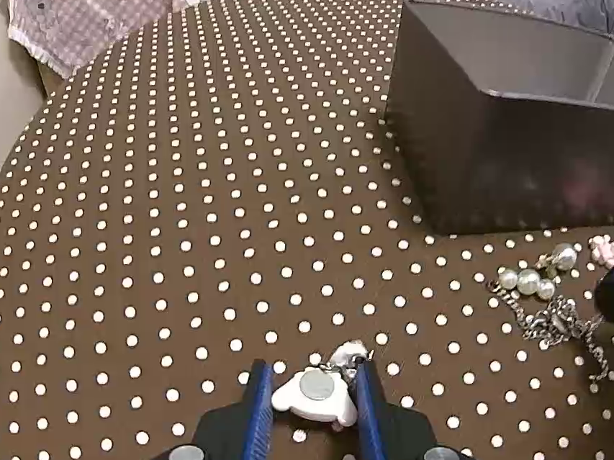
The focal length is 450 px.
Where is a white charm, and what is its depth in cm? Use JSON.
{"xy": [313, 393], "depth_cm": 12.1}
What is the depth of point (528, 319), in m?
0.155
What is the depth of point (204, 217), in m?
0.178
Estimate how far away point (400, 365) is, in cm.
14.2
